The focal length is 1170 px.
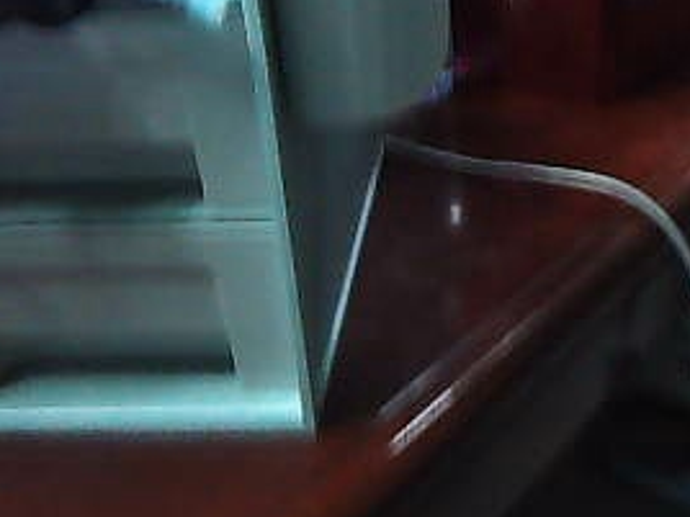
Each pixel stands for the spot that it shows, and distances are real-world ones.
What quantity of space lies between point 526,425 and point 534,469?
0.019m

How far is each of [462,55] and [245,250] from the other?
0.285 m

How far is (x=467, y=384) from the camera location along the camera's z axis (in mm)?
370

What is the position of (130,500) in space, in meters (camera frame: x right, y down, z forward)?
(-0.060, 0.068, 0.335)

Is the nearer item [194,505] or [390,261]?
[194,505]

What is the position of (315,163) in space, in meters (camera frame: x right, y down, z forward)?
(-0.008, -0.028, 0.341)

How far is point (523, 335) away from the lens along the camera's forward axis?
1.287ft

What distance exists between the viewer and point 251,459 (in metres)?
0.344

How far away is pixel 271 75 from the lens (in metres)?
0.300

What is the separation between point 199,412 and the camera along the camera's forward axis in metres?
0.355

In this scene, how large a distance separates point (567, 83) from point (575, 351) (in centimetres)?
18.2

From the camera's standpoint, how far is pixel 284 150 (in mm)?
314

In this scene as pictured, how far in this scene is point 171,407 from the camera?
1.173ft

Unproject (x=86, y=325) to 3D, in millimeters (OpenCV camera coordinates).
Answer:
(-76, 20, 358)

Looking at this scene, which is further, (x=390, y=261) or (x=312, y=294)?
(x=390, y=261)

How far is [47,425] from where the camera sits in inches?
14.30

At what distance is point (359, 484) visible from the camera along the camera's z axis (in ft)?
1.094

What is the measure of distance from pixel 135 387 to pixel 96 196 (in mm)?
64

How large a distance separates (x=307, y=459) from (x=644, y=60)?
0.309m

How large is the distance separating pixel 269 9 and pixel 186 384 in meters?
0.124
